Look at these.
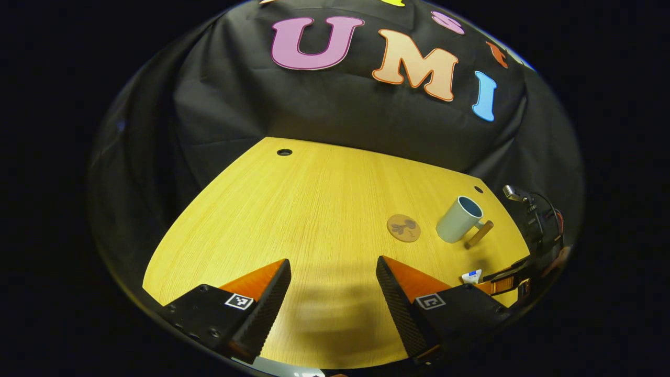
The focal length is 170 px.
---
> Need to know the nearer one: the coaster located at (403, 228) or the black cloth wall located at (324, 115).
the coaster
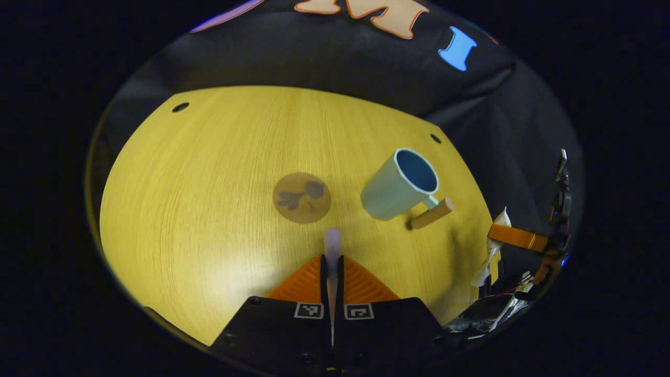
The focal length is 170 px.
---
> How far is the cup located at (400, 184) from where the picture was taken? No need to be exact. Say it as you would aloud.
seventeen centimetres
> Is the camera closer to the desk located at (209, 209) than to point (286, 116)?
yes
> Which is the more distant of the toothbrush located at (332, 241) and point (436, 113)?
point (436, 113)
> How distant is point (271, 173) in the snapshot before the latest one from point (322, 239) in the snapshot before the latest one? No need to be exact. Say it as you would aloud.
twenty-five centimetres
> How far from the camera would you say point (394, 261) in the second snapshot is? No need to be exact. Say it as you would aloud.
twenty-one centimetres
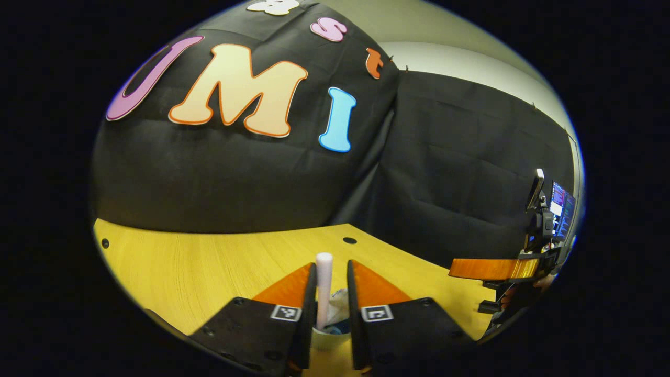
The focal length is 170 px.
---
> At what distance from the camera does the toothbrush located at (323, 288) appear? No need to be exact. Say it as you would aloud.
twelve centimetres
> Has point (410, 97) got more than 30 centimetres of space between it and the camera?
yes
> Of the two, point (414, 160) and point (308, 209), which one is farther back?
point (414, 160)
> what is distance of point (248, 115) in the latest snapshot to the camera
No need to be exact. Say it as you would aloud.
thirty-five centimetres
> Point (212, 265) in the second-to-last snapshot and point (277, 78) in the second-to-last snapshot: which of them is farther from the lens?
point (277, 78) in the second-to-last snapshot
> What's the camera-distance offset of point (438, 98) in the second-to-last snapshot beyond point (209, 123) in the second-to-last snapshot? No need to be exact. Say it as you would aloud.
twenty-four centimetres
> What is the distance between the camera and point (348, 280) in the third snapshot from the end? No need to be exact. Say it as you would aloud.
twenty-three centimetres
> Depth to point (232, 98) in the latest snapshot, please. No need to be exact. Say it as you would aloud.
thirty centimetres
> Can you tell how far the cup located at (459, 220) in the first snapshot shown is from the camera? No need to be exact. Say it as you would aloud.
twenty-seven centimetres
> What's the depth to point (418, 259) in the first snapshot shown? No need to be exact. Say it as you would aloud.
twenty-seven centimetres
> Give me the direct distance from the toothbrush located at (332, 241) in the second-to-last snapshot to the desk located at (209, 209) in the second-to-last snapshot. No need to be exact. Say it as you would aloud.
sixteen centimetres
